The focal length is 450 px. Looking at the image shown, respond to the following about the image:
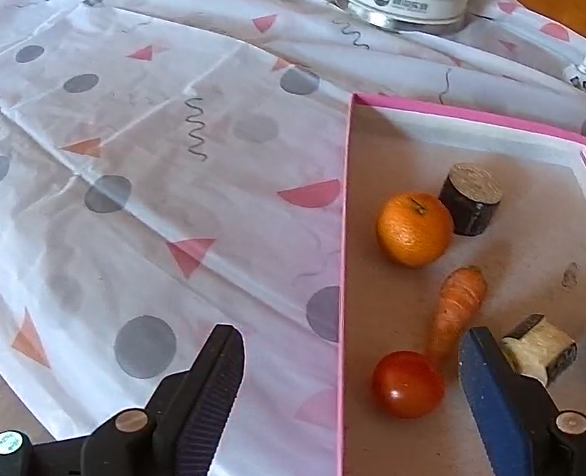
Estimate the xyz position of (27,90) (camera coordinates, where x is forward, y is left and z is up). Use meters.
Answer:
(0.321, 0.234, 0.122)

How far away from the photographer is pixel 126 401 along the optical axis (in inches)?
7.38

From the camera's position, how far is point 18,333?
0.703 feet

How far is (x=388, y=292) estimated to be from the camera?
22.2cm

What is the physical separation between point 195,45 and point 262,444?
32.6cm

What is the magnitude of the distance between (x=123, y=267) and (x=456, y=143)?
0.234 m

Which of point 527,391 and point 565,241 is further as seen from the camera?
point 565,241

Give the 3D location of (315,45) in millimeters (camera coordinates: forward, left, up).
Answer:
(371, -17, 171)

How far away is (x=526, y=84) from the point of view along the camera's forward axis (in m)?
0.335

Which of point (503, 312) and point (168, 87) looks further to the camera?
point (168, 87)

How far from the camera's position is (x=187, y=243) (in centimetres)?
23.6

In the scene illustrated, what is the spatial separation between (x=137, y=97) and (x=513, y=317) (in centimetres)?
30.2

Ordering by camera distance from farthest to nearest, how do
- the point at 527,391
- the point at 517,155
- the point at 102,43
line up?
the point at 102,43 > the point at 517,155 > the point at 527,391

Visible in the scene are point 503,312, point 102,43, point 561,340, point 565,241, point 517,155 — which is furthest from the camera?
point 102,43

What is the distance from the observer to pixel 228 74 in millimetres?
338

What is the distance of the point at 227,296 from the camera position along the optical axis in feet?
0.713

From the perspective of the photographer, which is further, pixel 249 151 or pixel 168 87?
pixel 168 87

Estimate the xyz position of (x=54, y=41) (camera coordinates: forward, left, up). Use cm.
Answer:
(37.6, 25.0, 19.3)

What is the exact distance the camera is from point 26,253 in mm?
226

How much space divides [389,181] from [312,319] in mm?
107

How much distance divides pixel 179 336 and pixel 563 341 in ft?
0.588

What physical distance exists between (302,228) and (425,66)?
0.202 m

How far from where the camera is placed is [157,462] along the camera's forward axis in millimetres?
71
